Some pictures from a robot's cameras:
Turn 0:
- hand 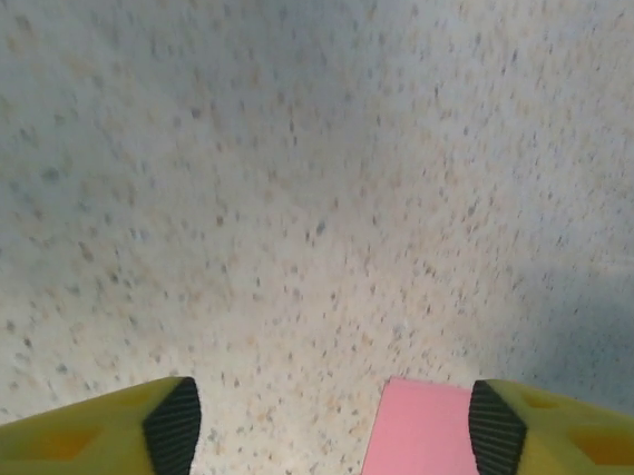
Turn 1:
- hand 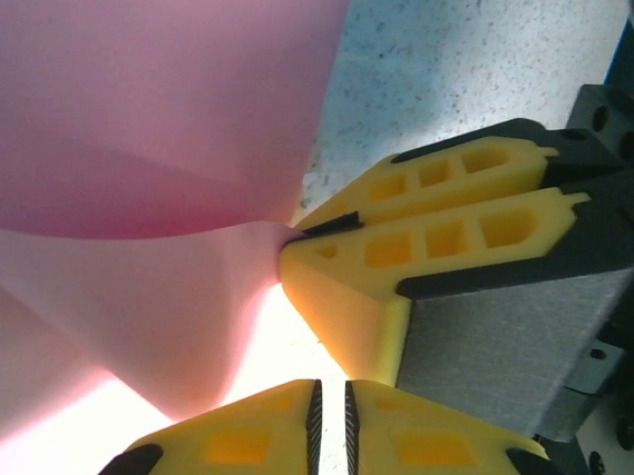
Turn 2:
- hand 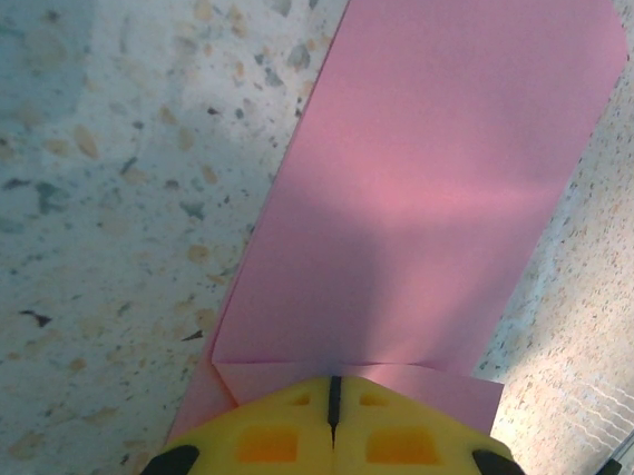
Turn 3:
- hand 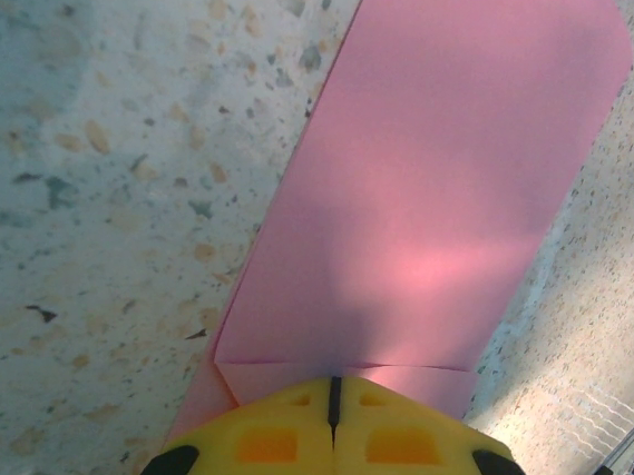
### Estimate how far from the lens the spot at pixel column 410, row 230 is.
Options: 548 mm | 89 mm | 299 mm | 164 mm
89 mm

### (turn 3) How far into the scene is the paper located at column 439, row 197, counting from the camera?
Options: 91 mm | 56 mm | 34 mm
91 mm

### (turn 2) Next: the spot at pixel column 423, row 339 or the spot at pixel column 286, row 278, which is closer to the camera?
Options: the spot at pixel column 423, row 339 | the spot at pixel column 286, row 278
the spot at pixel column 286, row 278

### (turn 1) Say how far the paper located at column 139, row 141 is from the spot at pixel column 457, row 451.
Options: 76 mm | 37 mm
76 mm

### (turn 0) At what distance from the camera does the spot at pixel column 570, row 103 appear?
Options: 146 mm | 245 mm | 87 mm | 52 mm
245 mm

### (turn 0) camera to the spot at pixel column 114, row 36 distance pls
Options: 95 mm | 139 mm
139 mm

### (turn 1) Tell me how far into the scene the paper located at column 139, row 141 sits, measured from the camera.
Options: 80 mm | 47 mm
80 mm

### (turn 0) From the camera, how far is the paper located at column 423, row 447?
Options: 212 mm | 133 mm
212 mm

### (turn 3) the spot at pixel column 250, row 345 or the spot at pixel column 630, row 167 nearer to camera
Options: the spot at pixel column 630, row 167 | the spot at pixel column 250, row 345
the spot at pixel column 250, row 345

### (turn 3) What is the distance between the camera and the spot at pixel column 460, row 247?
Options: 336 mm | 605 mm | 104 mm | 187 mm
104 mm

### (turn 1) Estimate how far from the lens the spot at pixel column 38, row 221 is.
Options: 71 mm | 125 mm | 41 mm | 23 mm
71 mm

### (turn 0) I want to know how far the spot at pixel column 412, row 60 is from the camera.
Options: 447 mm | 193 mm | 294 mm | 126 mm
193 mm

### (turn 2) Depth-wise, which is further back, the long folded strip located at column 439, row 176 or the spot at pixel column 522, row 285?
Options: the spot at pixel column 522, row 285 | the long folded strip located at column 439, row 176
the spot at pixel column 522, row 285

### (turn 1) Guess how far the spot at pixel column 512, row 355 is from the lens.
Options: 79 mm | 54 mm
79 mm

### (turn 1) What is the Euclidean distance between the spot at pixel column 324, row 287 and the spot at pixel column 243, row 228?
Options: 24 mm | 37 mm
24 mm

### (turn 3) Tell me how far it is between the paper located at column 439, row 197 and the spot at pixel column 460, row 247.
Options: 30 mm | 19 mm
19 mm

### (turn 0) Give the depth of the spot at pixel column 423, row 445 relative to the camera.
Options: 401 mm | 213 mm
213 mm

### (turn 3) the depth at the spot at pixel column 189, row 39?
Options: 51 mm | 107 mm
51 mm

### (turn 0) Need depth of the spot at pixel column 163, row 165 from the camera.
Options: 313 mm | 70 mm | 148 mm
148 mm

